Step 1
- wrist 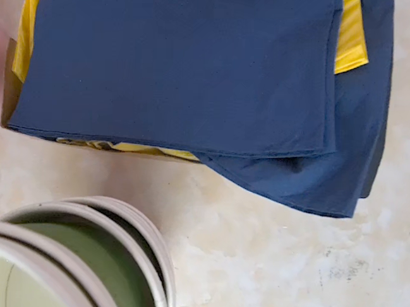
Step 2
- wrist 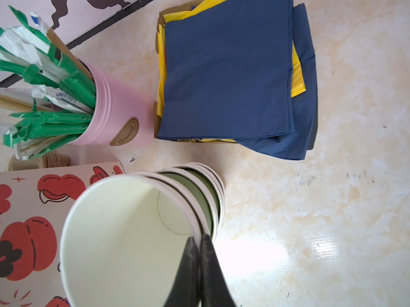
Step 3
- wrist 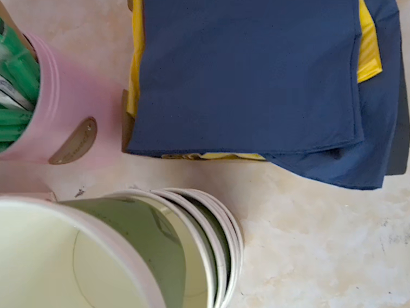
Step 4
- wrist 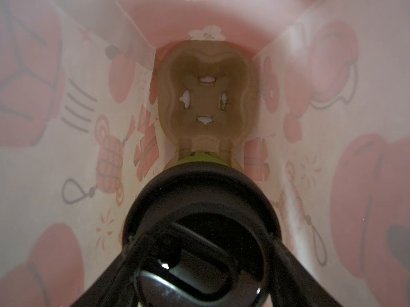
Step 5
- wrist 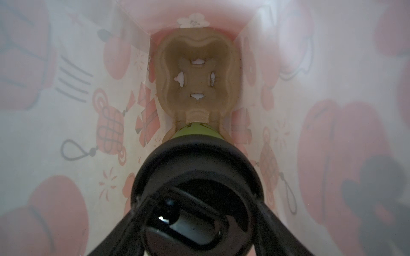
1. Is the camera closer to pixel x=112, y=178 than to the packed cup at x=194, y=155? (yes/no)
no
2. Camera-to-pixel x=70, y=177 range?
8.1 cm
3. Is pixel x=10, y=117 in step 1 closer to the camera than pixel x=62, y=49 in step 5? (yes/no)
no
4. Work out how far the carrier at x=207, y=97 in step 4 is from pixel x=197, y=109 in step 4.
1.6 cm
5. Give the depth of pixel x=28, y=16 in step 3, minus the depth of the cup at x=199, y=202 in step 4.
39.4 cm
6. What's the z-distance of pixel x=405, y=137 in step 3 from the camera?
29.1 cm
